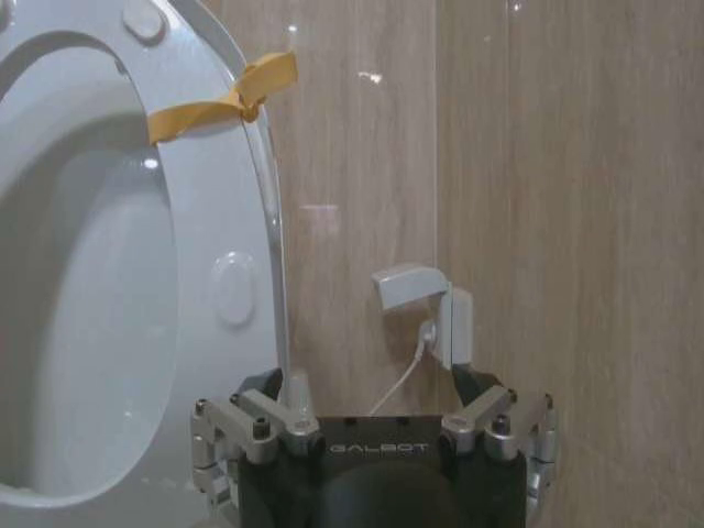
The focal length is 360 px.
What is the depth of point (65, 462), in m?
0.353
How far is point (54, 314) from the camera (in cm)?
37.1
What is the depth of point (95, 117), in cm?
37.4
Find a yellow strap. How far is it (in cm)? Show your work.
Location: (267, 76)
Opposite edges: (152, 143), (296, 69)
Size in pixels = √((296 - 152)² + (143 - 69)²) = 162 px
True size ≈ 13.4 cm
Distance from the camera = focal length × true size / size in pixels = 360 × 13.4 / 162 = 29.8 cm
